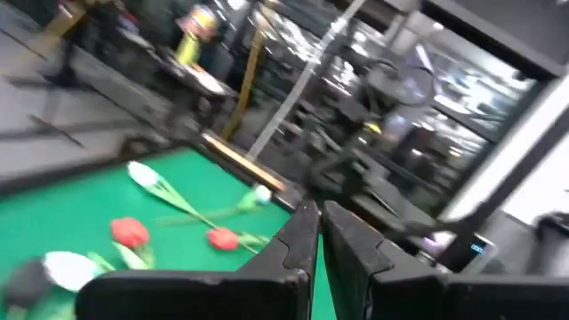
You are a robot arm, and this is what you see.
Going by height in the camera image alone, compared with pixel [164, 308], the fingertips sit higher.
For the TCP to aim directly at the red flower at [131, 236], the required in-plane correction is 22.6 cm to the left and 17.4 cm down.
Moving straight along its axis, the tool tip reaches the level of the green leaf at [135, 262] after 19.8 cm.
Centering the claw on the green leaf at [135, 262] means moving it 20.2 cm to the left and 18.6 cm down.
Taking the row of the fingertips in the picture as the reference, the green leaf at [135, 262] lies below it.
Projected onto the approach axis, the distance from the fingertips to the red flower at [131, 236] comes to 23.8 cm.
